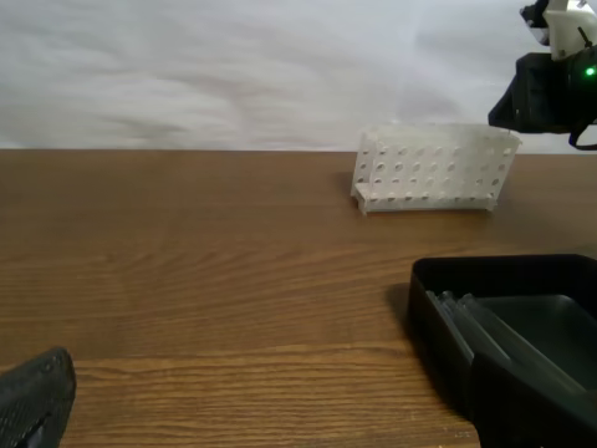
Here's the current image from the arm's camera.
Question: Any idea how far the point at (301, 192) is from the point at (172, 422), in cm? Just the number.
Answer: 33.1

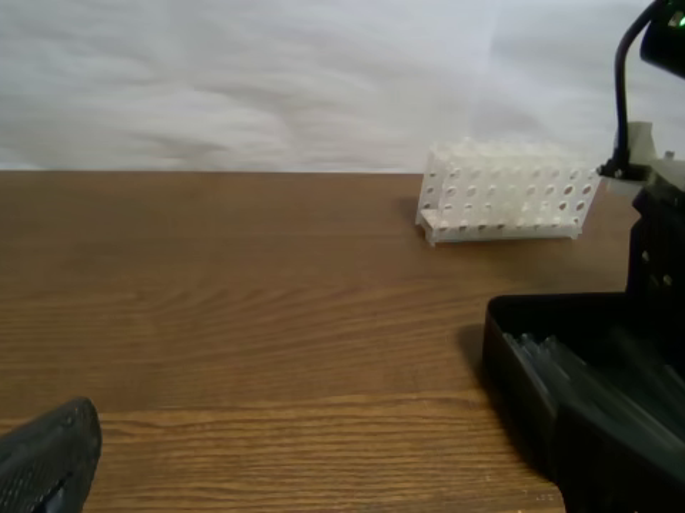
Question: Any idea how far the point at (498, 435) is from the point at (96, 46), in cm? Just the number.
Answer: 55.7

